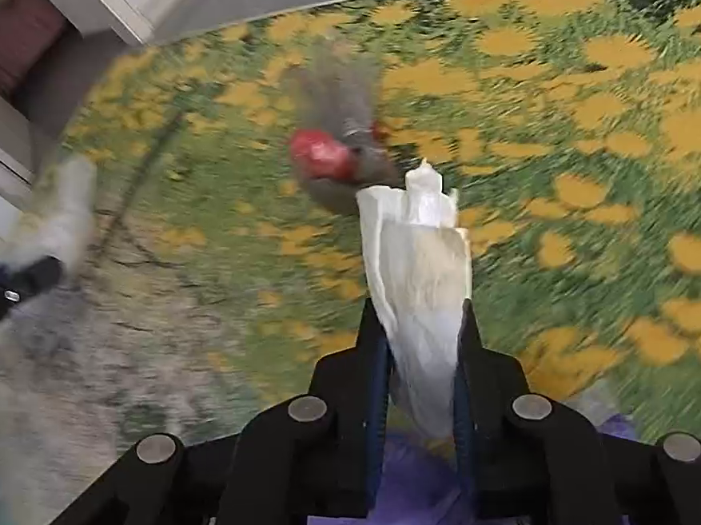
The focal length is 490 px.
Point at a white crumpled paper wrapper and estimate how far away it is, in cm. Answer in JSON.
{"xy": [424, 272], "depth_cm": 11.0}
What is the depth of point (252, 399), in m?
0.155
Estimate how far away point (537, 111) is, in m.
0.172
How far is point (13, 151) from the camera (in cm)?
158.1
